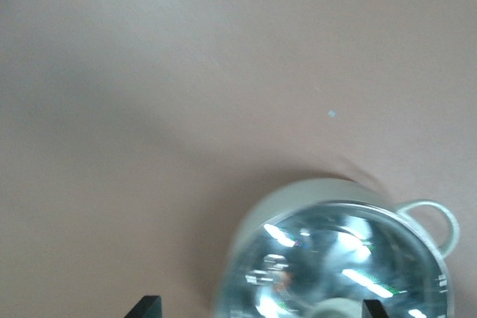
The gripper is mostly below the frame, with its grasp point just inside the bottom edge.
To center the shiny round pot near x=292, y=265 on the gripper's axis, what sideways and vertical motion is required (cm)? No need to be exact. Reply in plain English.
Go 2 centimetres right and 4 centimetres down.
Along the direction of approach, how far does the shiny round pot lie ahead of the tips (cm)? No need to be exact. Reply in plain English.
I'd say 20 centimetres.
